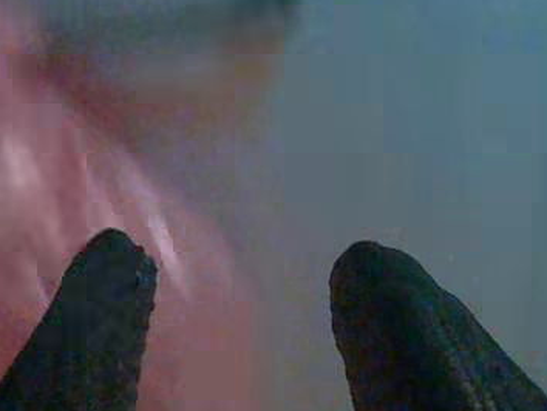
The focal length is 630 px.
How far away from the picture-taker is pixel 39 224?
7.05 inches

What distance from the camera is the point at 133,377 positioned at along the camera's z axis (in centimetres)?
7.5

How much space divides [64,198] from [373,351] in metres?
0.125

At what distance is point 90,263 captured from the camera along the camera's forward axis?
0.086m

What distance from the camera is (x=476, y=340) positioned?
74 millimetres

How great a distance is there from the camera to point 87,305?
76mm

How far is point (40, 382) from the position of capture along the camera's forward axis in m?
0.064

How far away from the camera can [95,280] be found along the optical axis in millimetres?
82

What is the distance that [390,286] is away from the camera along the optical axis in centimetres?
8.5

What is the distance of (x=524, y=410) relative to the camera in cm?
6.7

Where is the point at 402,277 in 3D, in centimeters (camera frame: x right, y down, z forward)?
(1.7, 1.0, 8.5)

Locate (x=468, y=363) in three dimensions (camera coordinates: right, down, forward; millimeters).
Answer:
(21, 17, 71)

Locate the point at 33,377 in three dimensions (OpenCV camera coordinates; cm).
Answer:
(-2.6, 1.9, 6.5)
